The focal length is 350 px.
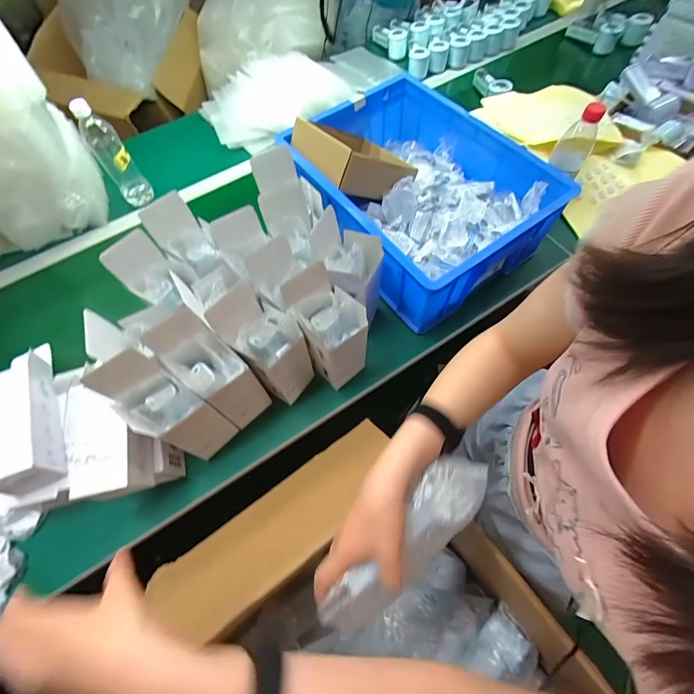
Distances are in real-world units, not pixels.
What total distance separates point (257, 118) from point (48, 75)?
3.167 ft

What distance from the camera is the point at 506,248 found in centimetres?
56.5

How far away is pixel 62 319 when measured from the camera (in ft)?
3.187

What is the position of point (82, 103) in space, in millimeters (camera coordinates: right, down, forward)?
(-505, -465, 674)

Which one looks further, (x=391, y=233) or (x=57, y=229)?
(x=57, y=229)

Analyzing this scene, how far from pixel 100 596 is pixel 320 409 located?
1.326 feet

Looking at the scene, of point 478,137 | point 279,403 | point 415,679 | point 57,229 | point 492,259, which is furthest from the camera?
point 57,229

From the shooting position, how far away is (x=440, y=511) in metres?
0.335

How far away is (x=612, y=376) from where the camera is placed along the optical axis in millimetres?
193

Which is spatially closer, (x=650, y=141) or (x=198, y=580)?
(x=198, y=580)

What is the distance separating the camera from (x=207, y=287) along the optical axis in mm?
520

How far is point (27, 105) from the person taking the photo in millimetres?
631

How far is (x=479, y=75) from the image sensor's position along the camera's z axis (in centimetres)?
92.2

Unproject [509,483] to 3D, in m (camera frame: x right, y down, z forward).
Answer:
(0.211, 0.176, 0.457)

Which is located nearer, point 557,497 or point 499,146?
point 557,497

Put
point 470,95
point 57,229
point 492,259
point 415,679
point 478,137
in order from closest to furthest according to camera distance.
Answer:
1. point 415,679
2. point 492,259
3. point 478,137
4. point 57,229
5. point 470,95

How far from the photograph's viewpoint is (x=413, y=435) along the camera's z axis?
13.33 inches

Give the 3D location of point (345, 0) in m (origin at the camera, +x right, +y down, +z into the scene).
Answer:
(-0.005, -1.029, 1.047)

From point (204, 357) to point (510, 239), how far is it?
1.631 feet

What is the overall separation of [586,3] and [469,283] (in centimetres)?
110.0

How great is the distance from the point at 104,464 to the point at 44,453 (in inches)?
4.52

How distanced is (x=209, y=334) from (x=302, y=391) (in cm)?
21.3

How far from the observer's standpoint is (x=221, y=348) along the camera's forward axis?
19.60 inches
